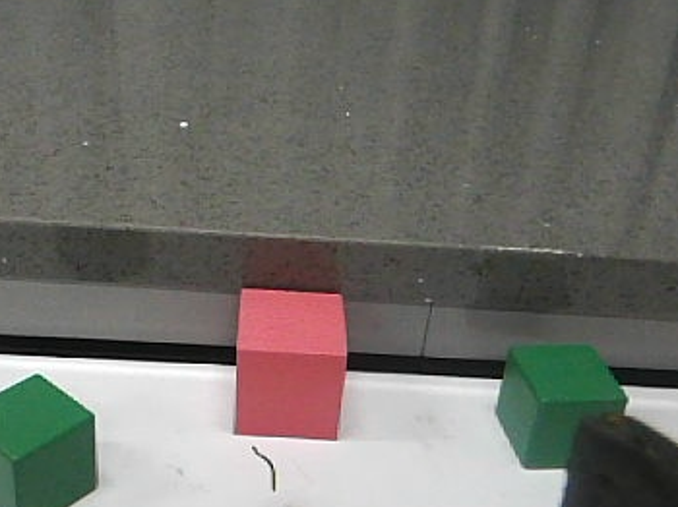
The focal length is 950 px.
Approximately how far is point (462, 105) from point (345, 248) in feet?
0.794

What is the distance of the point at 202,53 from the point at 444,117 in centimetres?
22.0

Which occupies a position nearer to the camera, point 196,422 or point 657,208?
point 196,422

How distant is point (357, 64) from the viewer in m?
0.807

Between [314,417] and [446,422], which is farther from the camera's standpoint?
[446,422]

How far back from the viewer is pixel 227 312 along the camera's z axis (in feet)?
1.895

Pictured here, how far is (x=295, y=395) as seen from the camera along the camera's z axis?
520mm

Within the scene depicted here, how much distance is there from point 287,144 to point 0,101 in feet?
0.702

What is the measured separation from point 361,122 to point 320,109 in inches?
1.49

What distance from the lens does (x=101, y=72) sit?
0.739m

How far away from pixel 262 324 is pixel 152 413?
0.281ft

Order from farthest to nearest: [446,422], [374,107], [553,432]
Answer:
[374,107] → [446,422] → [553,432]

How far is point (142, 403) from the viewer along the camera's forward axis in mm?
549

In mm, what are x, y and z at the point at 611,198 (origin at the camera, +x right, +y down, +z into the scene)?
(171, -35, 624)

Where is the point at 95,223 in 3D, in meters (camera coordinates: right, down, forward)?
(-0.140, -0.017, 0.536)

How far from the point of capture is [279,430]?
53.3cm

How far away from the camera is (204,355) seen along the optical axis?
1.951 feet

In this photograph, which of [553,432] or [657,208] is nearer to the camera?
[553,432]

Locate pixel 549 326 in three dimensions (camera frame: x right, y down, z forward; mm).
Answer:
(126, 44, 592)

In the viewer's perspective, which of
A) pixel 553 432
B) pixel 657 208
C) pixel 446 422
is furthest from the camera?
pixel 657 208

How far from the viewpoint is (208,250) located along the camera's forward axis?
545 millimetres

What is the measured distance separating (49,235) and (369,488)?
0.749 feet

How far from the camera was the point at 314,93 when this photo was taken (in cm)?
74.1
